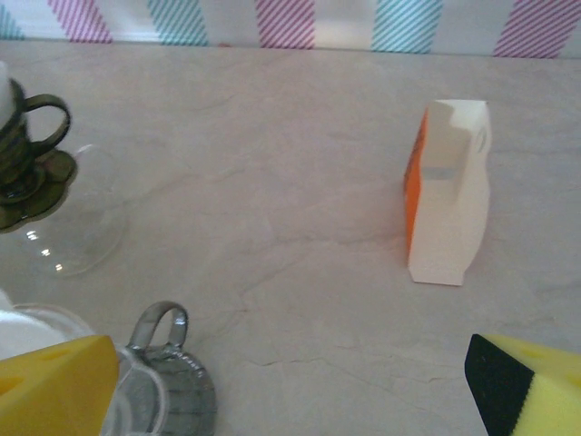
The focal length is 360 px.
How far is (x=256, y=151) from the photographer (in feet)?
1.471

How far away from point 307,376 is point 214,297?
11.4 centimetres

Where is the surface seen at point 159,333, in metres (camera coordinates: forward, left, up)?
(0.333, 0.119, -0.107)

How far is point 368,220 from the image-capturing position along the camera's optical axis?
1.259ft

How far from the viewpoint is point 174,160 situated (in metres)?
0.450

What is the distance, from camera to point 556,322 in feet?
1.028

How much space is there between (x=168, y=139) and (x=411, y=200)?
318 millimetres

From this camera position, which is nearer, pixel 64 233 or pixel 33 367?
pixel 33 367

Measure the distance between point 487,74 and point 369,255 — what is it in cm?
34.1

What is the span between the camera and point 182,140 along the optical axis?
46.9 centimetres

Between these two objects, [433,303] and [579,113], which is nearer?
[433,303]

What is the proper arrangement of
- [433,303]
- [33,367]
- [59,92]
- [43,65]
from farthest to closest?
1. [43,65]
2. [59,92]
3. [433,303]
4. [33,367]

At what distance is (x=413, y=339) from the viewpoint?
0.315m

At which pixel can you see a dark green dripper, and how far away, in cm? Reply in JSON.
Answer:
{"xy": [27, 136], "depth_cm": 27.2}

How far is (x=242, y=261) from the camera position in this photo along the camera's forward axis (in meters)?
0.368

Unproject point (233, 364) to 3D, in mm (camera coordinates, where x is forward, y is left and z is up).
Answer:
(314, 46, -128)

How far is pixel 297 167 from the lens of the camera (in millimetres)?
430

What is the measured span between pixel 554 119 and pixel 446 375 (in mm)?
358
